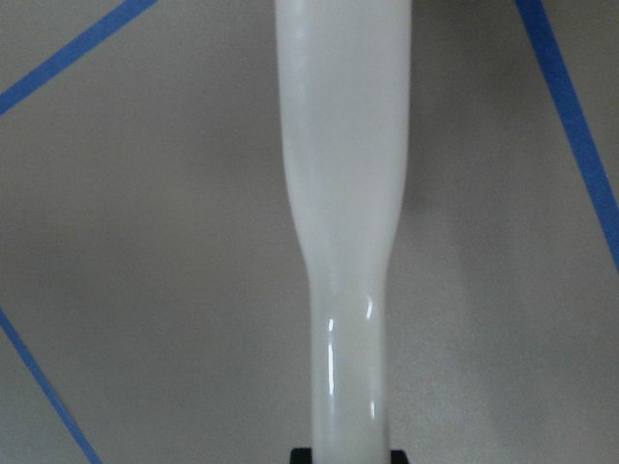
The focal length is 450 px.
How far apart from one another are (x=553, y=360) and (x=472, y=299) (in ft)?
0.18

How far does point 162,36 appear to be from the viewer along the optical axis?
24.6 cm

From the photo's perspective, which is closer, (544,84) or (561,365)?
(544,84)

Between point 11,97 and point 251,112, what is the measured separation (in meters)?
0.16

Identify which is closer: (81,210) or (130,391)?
(81,210)

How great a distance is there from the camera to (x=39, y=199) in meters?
0.29

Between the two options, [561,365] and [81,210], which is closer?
[561,365]

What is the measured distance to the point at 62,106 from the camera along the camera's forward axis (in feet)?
0.89

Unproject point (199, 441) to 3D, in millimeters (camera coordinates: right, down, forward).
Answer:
(-80, 152, 322)

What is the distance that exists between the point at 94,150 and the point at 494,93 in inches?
9.07

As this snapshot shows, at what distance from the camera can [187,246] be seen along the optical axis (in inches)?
10.99

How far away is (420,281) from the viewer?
0.826 feet

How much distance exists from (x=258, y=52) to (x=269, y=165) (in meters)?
0.06

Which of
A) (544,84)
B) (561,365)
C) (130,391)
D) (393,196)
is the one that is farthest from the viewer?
(130,391)

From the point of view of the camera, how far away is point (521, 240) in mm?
233

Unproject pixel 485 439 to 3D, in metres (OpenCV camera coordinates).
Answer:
(0.105, 0.126, 0.270)

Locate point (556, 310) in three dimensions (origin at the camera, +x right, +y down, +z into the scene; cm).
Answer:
(13.2, 4.3, 23.9)

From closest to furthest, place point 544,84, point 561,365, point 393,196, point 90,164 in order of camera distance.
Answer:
1. point 393,196
2. point 544,84
3. point 561,365
4. point 90,164

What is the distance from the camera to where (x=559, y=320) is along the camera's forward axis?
0.788 ft

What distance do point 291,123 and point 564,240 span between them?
6.80 inches

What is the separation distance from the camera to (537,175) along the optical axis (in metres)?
0.22

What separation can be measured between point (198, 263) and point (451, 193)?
0.16 meters

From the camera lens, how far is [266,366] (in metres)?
0.29
